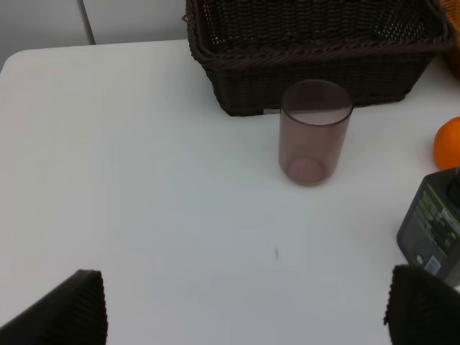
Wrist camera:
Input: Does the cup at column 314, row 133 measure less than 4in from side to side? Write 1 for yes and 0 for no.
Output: 1
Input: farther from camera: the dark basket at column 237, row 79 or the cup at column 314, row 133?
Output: dark basket
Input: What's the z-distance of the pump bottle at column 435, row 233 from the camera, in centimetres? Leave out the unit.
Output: 36.2
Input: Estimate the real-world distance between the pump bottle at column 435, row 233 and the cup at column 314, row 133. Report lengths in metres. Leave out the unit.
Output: 0.133
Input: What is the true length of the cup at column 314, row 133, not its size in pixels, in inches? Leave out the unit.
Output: 4.5
